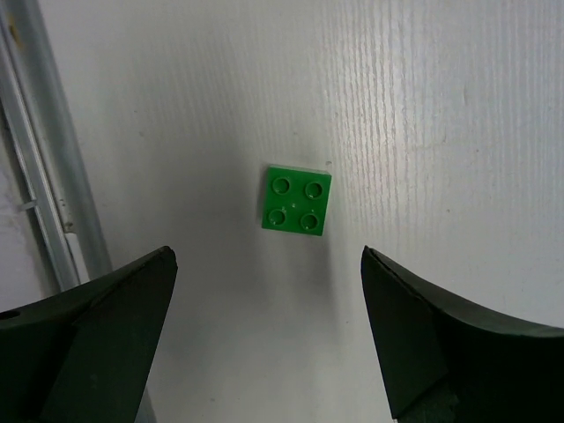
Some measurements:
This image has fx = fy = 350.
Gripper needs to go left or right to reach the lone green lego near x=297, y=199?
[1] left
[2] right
[2]
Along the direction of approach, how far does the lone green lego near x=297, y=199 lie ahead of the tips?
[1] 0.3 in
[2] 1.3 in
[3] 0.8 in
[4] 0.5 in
[2]
